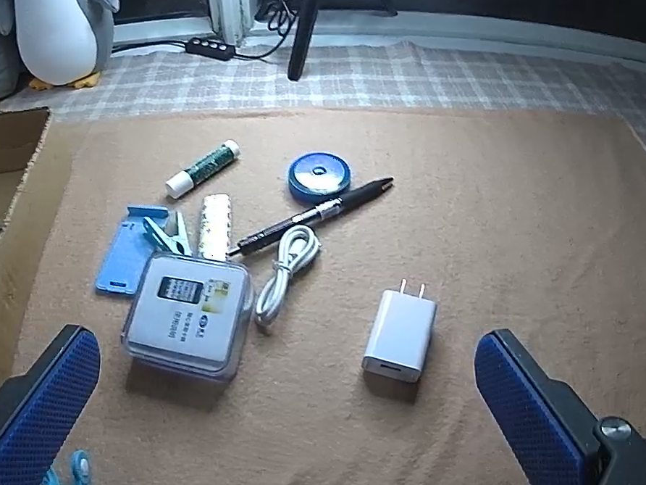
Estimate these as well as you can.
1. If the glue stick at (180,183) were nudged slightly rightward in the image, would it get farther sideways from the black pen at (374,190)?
No.
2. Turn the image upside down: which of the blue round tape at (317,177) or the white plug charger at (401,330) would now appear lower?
The blue round tape.
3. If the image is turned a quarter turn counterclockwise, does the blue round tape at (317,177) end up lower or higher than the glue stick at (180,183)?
Higher.
